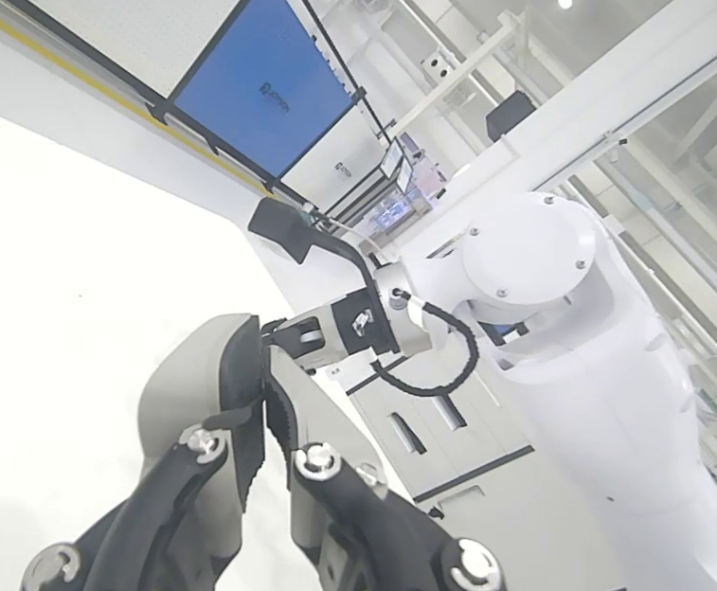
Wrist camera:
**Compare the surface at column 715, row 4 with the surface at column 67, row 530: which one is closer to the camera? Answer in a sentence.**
Between the surface at column 67, row 530 and the surface at column 715, row 4, the nearer to the camera turns out to be the surface at column 67, row 530.

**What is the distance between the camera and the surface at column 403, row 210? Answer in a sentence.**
From the viewpoint of this photo, the surface at column 403, row 210 is 4.30 m away.

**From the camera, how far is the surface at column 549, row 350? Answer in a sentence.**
The estimated depth of the surface at column 549, row 350 from the camera is 0.31 m.

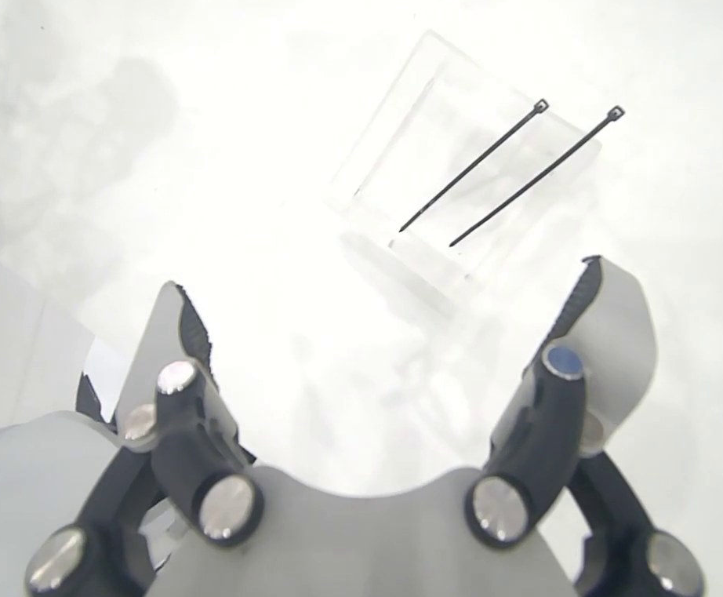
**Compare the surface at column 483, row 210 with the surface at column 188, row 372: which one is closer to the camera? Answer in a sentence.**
Between the surface at column 188, row 372 and the surface at column 483, row 210, the nearer to the camera turns out to be the surface at column 188, row 372.

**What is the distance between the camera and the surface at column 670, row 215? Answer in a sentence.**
From the viewpoint of this photo, the surface at column 670, row 215 is 0.17 m away.

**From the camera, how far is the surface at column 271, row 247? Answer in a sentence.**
The estimated depth of the surface at column 271, row 247 from the camera is 0.24 m.

